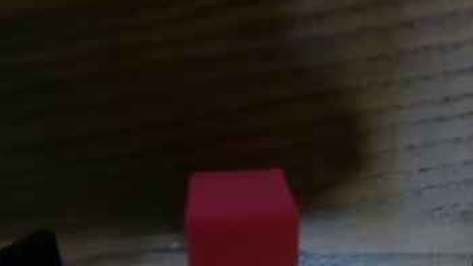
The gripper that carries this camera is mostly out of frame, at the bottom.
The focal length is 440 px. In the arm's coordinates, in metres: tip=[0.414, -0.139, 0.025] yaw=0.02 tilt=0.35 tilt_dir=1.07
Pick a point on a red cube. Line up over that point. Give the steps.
Red cube: at (241, 241)
Spot straight below the gripper: (259, 250)
Error right in the picture ≈ -0.004 m
Error up in the picture ≈ 0.002 m
Picture right, in the arm's axes = (cos(yaw), sin(yaw)) = (cos(0.02), sin(0.02)) = (1.000, 0.020)
Picture up, in the arm's axes = (-sin(yaw), cos(yaw)) = (-0.020, 1.000)
Move = error right × picture right + error up × picture up = -0.004 × (1.000, 0.020) + 0.002 × (-0.020, 1.000) = (-0.004, 0.002) m
New position = tip + move = (0.414, -0.139) + (-0.004, 0.002) = (0.410, -0.137) m
Distance to move = √((-0.004)² + 0.002²) = 0.004 m
Already lined up (within 0.02 m)? 0.004 < 0.02, so yes
